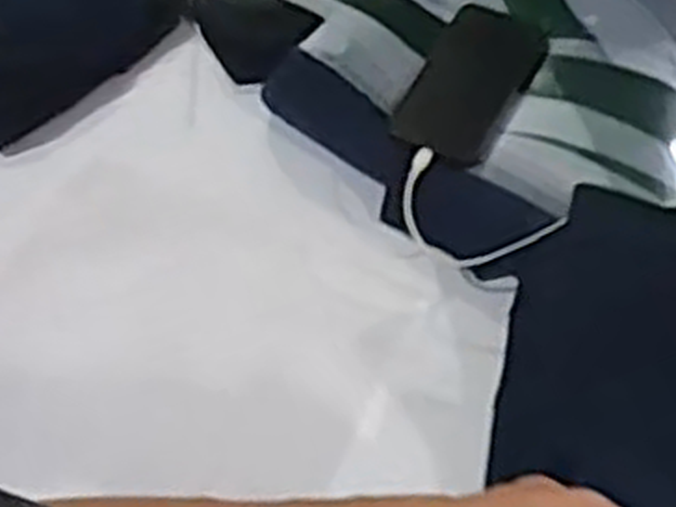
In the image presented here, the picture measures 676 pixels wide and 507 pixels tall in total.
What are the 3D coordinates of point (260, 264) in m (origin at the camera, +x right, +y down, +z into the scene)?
(-0.062, 0.009, 0.923)

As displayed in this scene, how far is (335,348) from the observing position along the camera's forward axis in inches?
35.39

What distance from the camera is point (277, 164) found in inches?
38.90

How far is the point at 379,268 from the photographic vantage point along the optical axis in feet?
3.06

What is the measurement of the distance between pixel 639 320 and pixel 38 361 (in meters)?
0.45

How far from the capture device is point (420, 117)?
951 mm

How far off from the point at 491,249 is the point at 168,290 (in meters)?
0.26

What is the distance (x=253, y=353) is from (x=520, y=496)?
348 mm

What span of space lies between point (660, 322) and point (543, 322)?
0.277 feet

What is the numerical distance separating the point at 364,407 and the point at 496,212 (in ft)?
0.63

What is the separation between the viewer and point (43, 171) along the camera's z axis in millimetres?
960

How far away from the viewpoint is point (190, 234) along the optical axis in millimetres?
932

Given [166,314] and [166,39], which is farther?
[166,39]

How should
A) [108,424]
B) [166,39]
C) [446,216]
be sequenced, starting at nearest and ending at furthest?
[108,424] < [446,216] < [166,39]

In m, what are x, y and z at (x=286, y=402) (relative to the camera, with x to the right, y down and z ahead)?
(-0.039, 0.113, 0.880)

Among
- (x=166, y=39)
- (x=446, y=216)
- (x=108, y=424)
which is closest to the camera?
(x=108, y=424)

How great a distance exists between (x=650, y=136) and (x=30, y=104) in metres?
0.53

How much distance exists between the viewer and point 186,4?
1064mm

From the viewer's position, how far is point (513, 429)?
0.87 meters

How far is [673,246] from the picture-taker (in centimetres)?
87.3

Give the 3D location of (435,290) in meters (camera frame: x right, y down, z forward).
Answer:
(0.077, 0.029, 0.927)

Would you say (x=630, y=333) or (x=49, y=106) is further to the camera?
(x=49, y=106)
